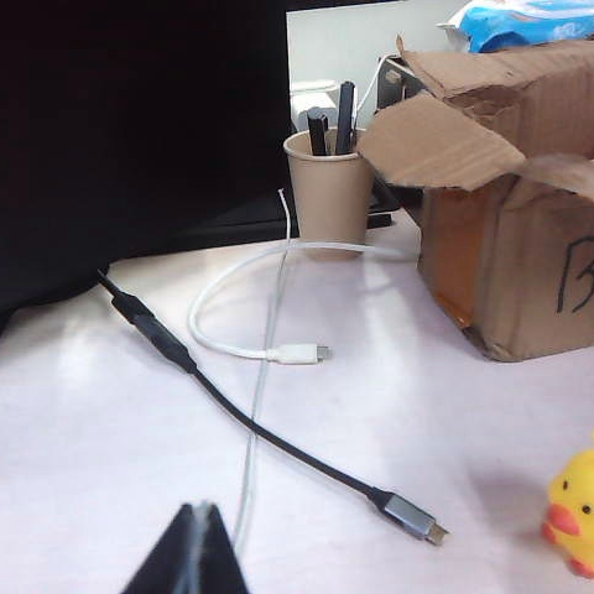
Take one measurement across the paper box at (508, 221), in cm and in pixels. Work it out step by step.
Real span ≈ 20.3 cm
Opposite edges: (497, 53), (517, 358)
Span in the image = √((517 - 497)² + (358 - 53)²) = 306 px
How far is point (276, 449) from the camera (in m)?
0.298
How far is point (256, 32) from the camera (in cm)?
39.1
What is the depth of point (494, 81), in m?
0.349
